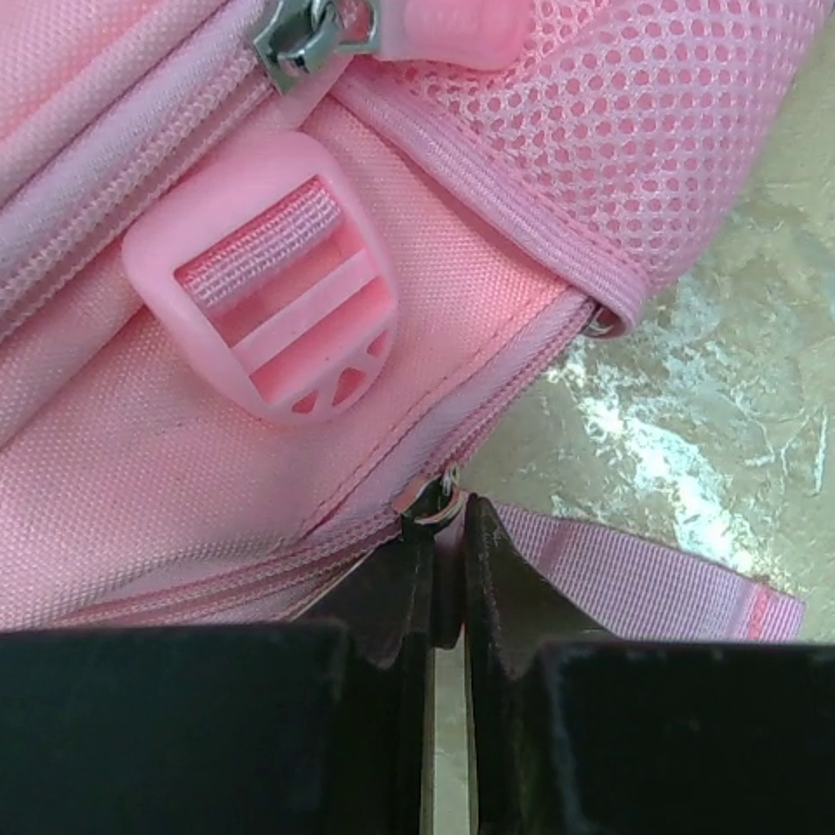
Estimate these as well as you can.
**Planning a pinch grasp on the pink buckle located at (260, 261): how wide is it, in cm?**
3.2 cm

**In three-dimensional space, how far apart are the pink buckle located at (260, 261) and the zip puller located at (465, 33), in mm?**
46 mm

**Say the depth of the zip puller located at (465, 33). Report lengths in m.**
0.101 m

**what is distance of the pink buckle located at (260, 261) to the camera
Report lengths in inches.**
3.6 in

